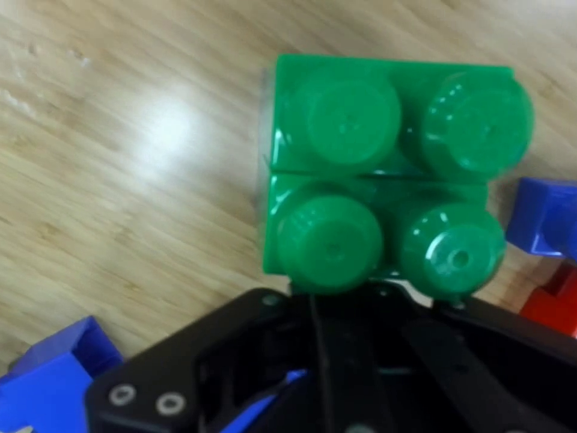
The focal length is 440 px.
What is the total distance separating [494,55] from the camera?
0.19 m

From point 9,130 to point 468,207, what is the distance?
181mm

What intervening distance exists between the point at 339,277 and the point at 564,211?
0.13 meters

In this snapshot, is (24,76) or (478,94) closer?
(478,94)

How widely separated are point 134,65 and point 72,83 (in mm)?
27

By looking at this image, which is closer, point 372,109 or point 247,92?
point 372,109

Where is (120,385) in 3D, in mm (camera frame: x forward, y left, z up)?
(85, 33, -33)

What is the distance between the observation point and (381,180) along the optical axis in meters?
0.12

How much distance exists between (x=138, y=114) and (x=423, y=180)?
12.3cm

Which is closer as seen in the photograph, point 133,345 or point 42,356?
point 42,356

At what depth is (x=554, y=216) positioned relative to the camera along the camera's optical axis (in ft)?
0.63

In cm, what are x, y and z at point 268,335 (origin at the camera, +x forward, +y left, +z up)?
(11.6, 0.5, -3.1)

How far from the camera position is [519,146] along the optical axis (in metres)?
0.11

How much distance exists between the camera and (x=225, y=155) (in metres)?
0.19

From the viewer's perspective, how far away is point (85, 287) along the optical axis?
20.5cm

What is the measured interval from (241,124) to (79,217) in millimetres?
85

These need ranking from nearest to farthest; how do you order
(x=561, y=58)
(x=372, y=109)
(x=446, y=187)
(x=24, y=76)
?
(x=372, y=109) < (x=446, y=187) < (x=24, y=76) < (x=561, y=58)

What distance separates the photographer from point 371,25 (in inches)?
7.28

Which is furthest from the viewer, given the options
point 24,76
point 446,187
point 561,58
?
point 561,58

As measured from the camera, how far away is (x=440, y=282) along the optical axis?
11.4cm

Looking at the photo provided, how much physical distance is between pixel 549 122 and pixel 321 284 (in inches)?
6.07

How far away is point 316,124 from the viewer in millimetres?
101

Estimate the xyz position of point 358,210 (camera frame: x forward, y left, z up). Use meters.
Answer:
(0.111, -0.017, 0.002)
